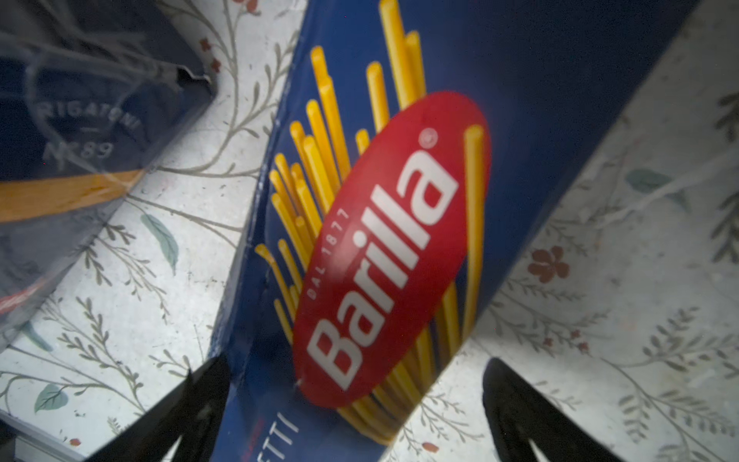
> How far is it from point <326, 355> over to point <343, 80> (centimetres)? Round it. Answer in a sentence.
The distance of point <326, 355> from point <343, 80> is about 6 cm.
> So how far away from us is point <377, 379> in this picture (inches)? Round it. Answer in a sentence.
The distance between the lens and point <377, 379> is 3 in.
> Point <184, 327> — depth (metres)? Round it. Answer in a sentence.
The depth of point <184, 327> is 0.12 m.
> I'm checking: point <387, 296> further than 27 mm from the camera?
Yes.
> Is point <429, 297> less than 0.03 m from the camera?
No.
